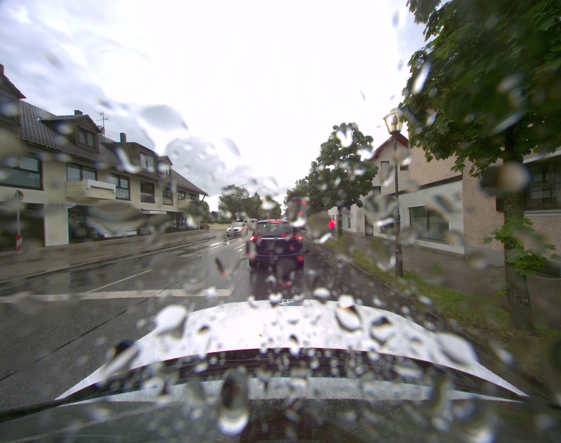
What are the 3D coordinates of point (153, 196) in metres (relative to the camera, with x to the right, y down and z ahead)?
(-14.45, -2.54, 23.09)

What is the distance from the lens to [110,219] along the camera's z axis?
17.6 meters

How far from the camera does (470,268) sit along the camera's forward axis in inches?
232

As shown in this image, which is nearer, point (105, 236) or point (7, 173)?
point (7, 173)

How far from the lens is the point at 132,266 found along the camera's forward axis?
8109 millimetres

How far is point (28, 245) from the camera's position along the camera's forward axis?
9022 millimetres

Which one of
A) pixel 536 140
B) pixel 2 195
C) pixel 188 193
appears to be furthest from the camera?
pixel 188 193

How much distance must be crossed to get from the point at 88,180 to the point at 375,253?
18.3 meters

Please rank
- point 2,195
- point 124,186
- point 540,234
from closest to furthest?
point 540,234, point 2,195, point 124,186

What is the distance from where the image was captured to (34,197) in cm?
1222

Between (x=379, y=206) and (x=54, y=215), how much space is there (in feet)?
69.7

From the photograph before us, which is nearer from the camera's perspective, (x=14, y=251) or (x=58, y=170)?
(x=14, y=251)

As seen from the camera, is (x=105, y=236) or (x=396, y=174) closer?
(x=396, y=174)

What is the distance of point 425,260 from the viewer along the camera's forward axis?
24.3 feet

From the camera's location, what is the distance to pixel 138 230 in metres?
20.4

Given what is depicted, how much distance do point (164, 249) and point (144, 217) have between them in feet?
32.4

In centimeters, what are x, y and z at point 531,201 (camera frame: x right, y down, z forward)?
(660, -50, 561)

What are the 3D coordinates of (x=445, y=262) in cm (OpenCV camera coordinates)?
(527, 136, 684)

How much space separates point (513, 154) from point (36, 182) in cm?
2024

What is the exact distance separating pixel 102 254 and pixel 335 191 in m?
12.7

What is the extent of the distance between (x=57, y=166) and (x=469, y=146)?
20.3 meters

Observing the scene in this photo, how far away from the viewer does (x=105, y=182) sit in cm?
1698

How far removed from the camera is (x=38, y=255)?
9.21m
